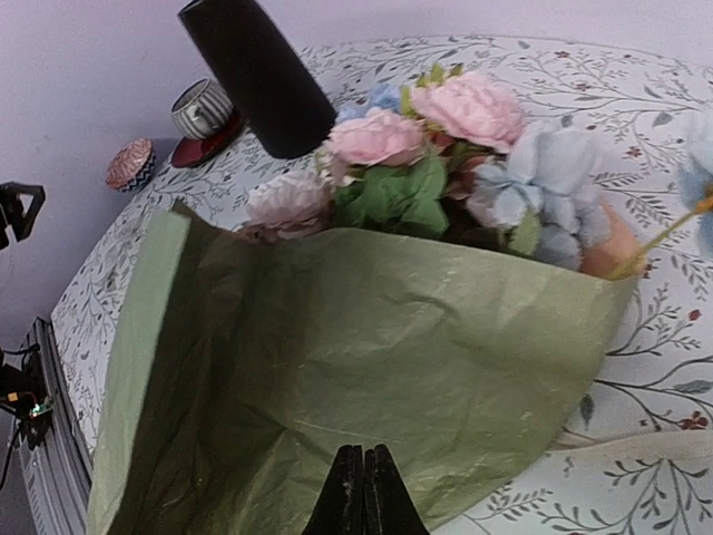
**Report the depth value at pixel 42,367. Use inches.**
Close to 17.8 in.

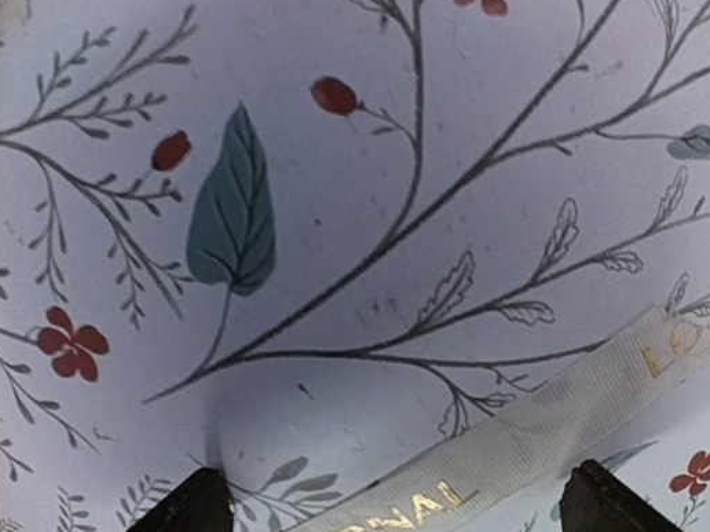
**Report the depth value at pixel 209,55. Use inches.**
Close to 2.9 in.

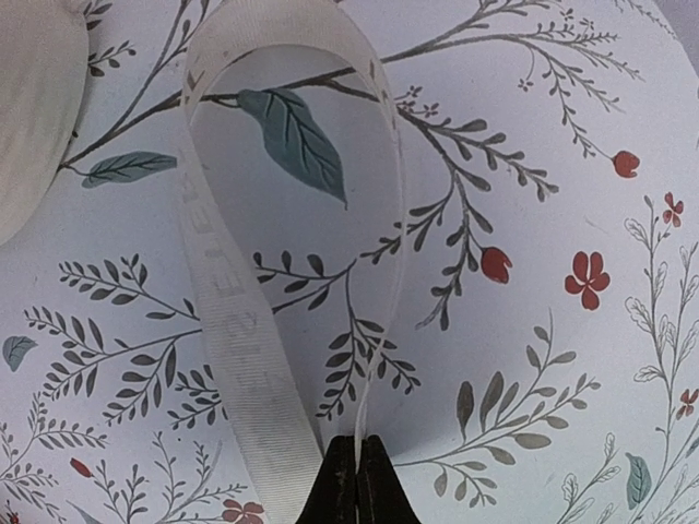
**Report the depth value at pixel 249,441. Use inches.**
Close to 3.7 in.

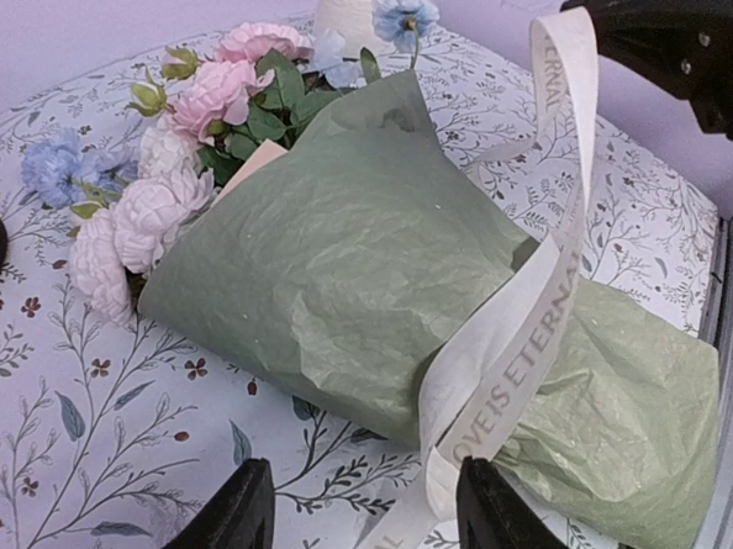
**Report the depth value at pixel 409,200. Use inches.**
Close to 8.0 in.

